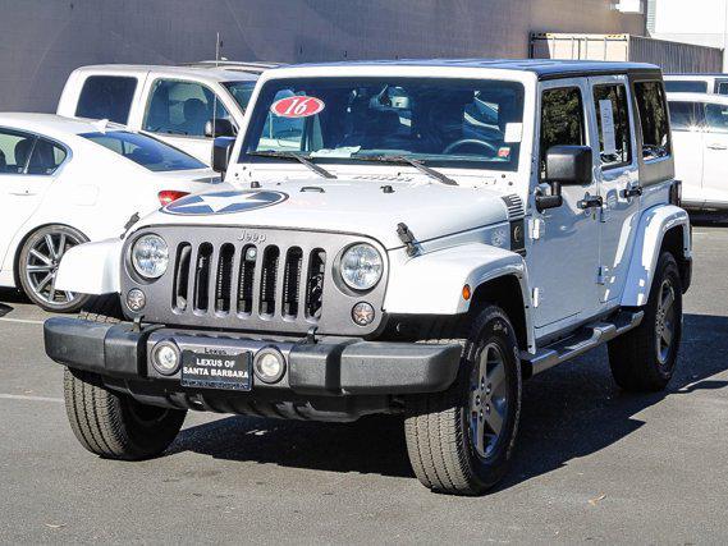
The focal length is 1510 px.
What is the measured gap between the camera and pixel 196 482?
267 inches

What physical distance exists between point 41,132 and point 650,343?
17.5 feet

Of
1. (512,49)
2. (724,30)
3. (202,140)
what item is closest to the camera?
(202,140)

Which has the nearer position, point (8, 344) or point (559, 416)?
point (559, 416)

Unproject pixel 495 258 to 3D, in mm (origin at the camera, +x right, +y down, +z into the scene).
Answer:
(562, -60, 6456)

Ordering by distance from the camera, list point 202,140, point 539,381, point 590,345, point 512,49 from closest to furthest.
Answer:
point 590,345
point 539,381
point 202,140
point 512,49

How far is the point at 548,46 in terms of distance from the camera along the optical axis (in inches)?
1660

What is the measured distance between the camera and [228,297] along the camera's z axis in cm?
641

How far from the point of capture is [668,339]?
9.26m

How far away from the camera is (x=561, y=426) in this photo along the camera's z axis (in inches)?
317

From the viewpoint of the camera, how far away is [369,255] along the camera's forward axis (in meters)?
6.23

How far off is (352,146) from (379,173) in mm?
277

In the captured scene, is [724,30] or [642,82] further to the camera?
[724,30]

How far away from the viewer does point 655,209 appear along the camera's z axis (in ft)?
30.5

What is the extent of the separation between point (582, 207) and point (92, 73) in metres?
8.37

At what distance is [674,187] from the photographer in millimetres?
9856

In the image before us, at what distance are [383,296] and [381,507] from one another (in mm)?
920

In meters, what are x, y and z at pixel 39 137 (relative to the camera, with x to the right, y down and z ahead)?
(-2.53, -1.05, 11.81)

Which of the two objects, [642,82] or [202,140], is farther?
[202,140]

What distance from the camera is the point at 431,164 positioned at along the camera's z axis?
7462mm

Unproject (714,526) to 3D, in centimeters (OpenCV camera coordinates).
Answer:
(142, 103, 613)

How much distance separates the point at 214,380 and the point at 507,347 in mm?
1328

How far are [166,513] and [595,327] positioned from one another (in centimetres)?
287
